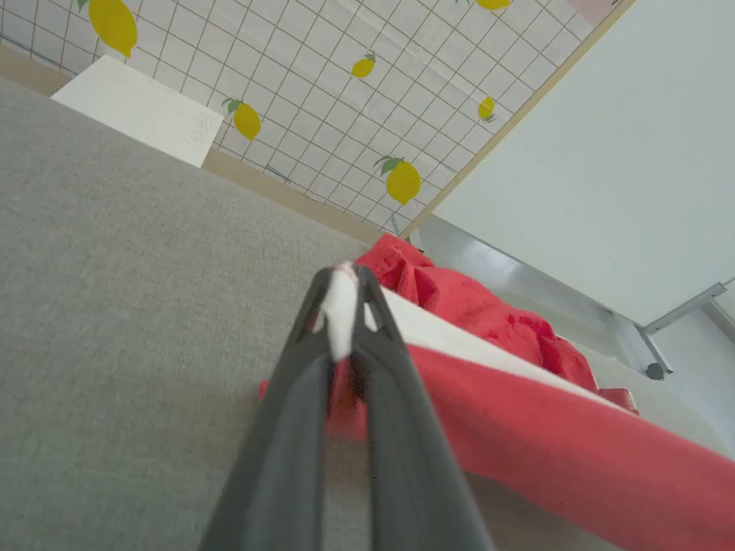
> I'd like the distance from the camera to point 98,306. (in cm) Format: JSON
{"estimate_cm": 17.6}
> Which of point 638,194 and point 238,365 is at the front, depth-wise? Format: JSON
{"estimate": "point 238,365"}
> which is nearer, point 518,84 or point 388,328
Format: JSON
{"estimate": "point 388,328"}
> what depth is point 45,200 at
(in cm) Format: JSON
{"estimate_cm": 19.2}
